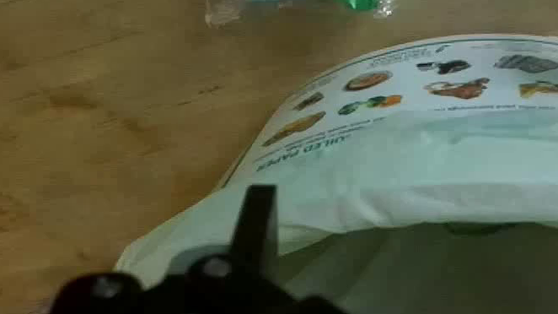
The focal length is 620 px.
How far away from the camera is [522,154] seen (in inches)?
8.23

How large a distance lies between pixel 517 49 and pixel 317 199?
0.183 meters

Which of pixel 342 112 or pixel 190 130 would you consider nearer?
pixel 342 112

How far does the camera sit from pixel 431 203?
209 millimetres

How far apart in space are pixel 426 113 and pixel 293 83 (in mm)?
167

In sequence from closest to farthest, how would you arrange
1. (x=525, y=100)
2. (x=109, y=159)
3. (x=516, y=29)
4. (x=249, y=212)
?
(x=249, y=212) < (x=525, y=100) < (x=516, y=29) < (x=109, y=159)

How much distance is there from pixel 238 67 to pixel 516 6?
18.8cm

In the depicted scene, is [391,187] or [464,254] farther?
[464,254]

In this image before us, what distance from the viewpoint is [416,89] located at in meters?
0.312

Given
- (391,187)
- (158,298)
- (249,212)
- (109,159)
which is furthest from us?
(109,159)

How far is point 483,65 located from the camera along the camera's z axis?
1.052 ft

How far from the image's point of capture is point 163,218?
1.744 ft

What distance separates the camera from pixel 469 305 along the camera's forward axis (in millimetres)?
336

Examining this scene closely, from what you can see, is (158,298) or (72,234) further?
(72,234)

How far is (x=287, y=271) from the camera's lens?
1.065 ft

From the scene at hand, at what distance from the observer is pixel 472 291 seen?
13.35 inches

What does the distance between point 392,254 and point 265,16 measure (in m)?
0.175

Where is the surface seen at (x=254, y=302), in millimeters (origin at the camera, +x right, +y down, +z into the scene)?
(-4, 24, 104)

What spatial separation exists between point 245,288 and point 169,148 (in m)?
0.389

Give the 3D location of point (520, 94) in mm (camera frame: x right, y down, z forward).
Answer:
(114, -29, 284)

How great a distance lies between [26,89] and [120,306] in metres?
0.426

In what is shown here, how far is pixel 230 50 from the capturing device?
1.410ft

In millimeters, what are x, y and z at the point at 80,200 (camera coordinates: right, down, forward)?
(-168, 37, 543)
